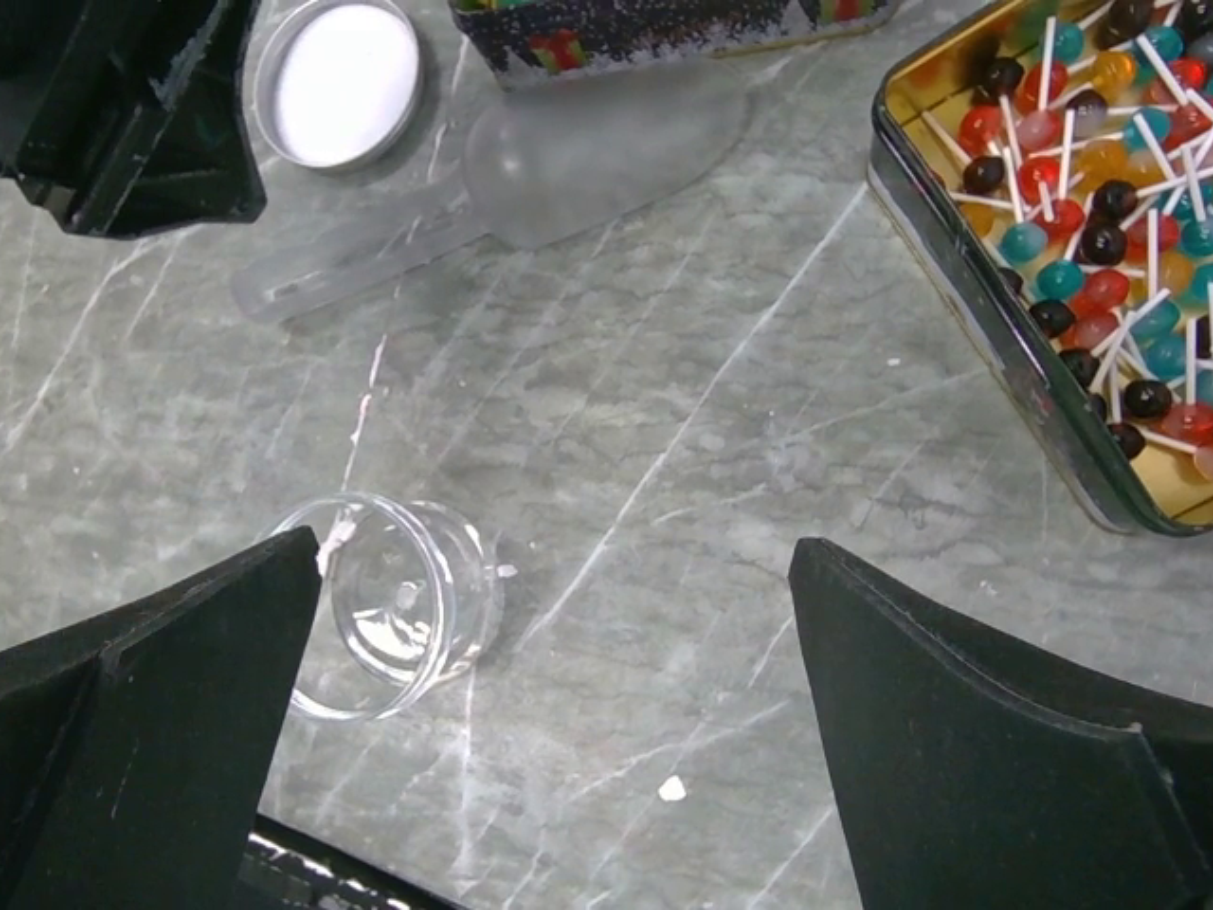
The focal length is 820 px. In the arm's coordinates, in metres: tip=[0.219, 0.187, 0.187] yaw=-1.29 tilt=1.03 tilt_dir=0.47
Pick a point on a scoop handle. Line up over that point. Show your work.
Scoop handle: pixel (423, 226)
Going straight down, the gripper lands at: (707, 556)
Error right in the picture ~ -0.123 m
Error up in the picture ~ 0.145 m
Picture right, in the arm's axes = (cos(yaw), sin(yaw)) = (cos(-1.29), sin(-1.29)) = (0.277, -0.961)
Picture up, in the arm's axes = (-sin(yaw), cos(yaw)) = (0.961, 0.277)
Move = error right * picture right + error up * picture up = -0.123 * (0.277, -0.961) + 0.145 * (0.961, 0.277) = (0.105, 0.158) m
Goal = tip + move = (0.219, 0.187) + (0.105, 0.158) = (0.324, 0.345) m
Length of the move = sqrt(0.105**2 + 0.158**2) = 0.190 m
Lined up already (within 0.02 m)? 0.190 >= 0.02, so no
